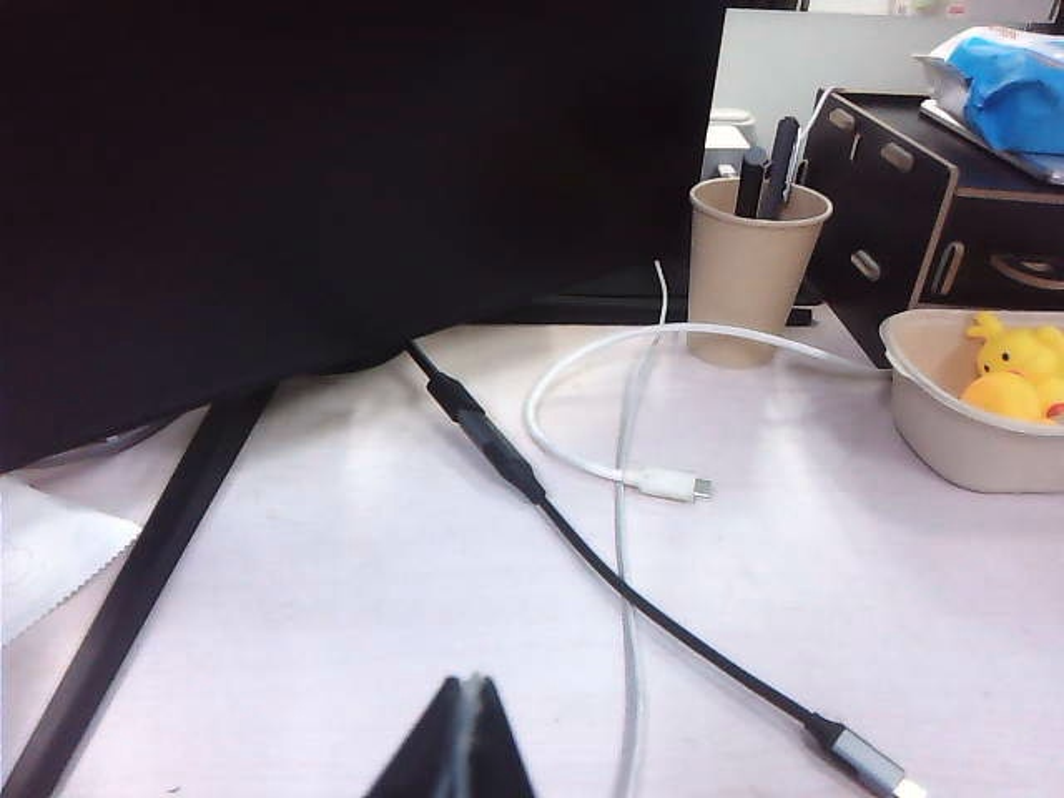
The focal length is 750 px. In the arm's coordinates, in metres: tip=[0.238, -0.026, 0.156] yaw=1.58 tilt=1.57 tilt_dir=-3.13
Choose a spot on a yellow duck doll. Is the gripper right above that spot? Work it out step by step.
Yellow duck doll: pixel (1018, 383)
Spot straight below the gripper: below the image
Gap right in the image ≈ 0.227 m
Gap up in the image ≈ 0.247 m
Image right, in the arm's axes = (cos(yaw), sin(yaw)) = (cos(1.58), sin(1.58)) = (-0.009, 1.000)
Image up, in the arm's axes = (-sin(yaw), cos(yaw)) = (-1.000, -0.009)
Move = gap right * image right + gap up * image up = 0.227 * (-0.009, 1.000) + 0.247 * (-1.000, -0.009) = (-0.249, 0.225) m
New position = tip + move = (0.238, -0.026) + (-0.249, 0.225) = (-0.011, 0.199) m
Distance to move = sqrt((-0.249)^2 + 0.225^2) = 0.336 m
Lined up (within 0.02 m)? 0.336 >= 0.02, so no
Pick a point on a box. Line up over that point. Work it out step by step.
Box: pixel (940, 225)
Spot straight below the gripper: below the image
Gap right in the image ≈ 0.211 m
Gap up in the image ≈ 0.324 m
Image right, in the arm's axes = (cos(yaw), sin(yaw)) = (cos(1.58), sin(1.58)) = (-0.009, 1.000)
Image up, in the arm's axes = (-sin(yaw), cos(yaw)) = (-1.000, -0.009)
Move = gap right * image right + gap up * image up = 0.211 * (-0.009, 1.000) + 0.324 * (-1.000, -0.009) = (-0.326, 0.208) m
New position = tip + move = (0.238, -0.026) + (-0.326, 0.208) = (-0.088, 0.182) m
Distance to move = sqrt((-0.326)^2 + 0.208^2) = 0.387 m
Lined up before the move (within 0.02 m)? 0.387 >= 0.02, so no
